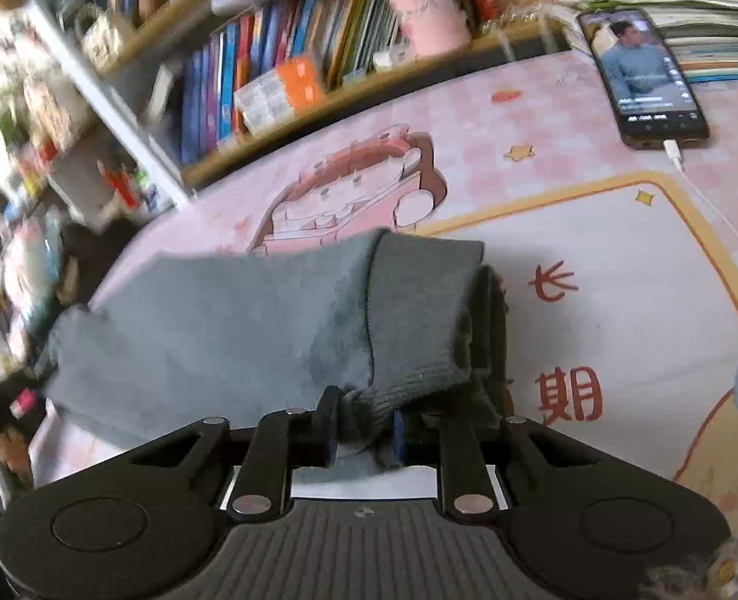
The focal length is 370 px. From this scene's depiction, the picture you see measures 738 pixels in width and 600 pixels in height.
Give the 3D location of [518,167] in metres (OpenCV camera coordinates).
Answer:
(0.109, -0.097, 0.248)

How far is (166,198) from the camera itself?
722mm

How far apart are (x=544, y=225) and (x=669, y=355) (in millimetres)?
107

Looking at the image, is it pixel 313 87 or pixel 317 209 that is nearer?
pixel 317 209

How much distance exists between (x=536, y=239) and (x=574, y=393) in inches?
3.78

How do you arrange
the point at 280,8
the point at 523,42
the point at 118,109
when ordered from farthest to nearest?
the point at 118,109, the point at 280,8, the point at 523,42

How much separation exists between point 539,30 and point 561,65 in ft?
0.298

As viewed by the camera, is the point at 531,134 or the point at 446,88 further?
the point at 446,88

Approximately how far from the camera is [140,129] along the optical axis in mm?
554

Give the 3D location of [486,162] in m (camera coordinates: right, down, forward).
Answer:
(0.092, -0.107, 0.269)

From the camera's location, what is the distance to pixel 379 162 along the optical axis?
1.155 feet

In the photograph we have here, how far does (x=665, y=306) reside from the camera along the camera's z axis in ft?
0.434

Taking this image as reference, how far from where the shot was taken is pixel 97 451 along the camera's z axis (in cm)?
26.0

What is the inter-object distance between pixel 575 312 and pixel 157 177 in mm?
715

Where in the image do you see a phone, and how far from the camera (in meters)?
(642,76), 0.188 meters

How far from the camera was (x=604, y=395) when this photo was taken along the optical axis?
0.126 meters

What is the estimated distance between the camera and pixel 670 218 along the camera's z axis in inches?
6.17

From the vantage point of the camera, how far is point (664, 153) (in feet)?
0.607
